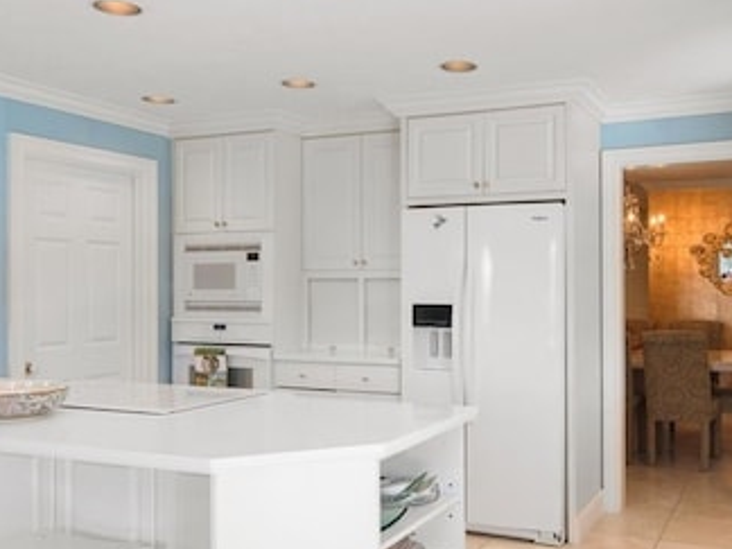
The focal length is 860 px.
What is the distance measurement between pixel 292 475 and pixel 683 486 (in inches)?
157

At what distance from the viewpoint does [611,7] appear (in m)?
3.17

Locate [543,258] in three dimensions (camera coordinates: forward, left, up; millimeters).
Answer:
(4194, -876, 76)

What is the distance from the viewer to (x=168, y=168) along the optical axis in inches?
218

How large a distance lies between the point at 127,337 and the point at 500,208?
2387mm

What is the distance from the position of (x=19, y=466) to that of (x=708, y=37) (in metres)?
2.96

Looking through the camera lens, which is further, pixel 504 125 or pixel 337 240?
pixel 337 240

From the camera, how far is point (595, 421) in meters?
4.55

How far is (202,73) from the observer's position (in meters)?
4.32

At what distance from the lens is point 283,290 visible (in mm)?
5231

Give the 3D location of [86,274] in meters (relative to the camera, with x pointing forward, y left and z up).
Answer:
(5.06, 1.55, -0.02)

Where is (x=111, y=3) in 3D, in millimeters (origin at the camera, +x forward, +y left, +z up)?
(3354, 896, 957)

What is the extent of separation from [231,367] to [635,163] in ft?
8.61

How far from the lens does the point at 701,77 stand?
4056 millimetres

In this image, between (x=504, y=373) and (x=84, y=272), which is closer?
(x=504, y=373)

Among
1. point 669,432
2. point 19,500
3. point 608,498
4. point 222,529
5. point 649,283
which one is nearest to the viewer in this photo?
point 222,529

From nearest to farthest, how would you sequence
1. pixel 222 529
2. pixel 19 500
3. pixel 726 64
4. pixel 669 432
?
pixel 222 529, pixel 19 500, pixel 726 64, pixel 669 432

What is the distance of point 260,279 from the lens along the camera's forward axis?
5.20 m

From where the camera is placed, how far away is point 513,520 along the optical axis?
4164 millimetres

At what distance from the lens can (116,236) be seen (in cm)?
526

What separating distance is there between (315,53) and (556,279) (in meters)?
1.52

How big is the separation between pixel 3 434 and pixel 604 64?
9.47 ft
